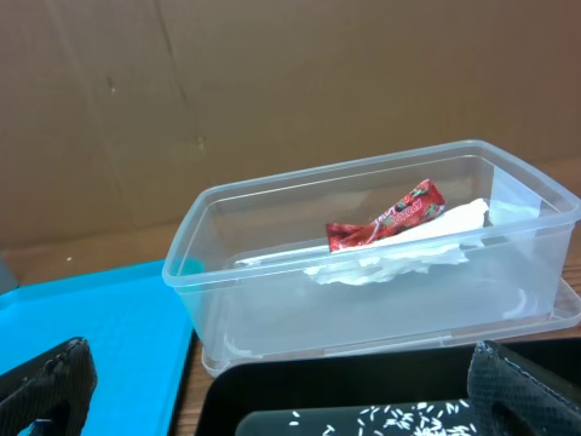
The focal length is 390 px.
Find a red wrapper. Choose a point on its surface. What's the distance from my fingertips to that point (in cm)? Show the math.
Where the fingertips would meet: pixel (278, 360), depth ~ 9.5 cm
Red wrapper: pixel (419, 207), depth ~ 40.9 cm
Ahead = object depth - fingertip depth = 40.9 - 9.5 = 31.4 cm
Right of the fingertips ~ 14.6 cm
Down from the fingertips ~ -4.4 cm
Distance = sqrt(ahead**2 + right**2 + down**2) = sqrt(31.4**2 + 14.6**2 + (-4.4)**2) = 34.9 cm
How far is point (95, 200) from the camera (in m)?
0.66
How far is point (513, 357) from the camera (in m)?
0.08
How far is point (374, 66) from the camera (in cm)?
55.4
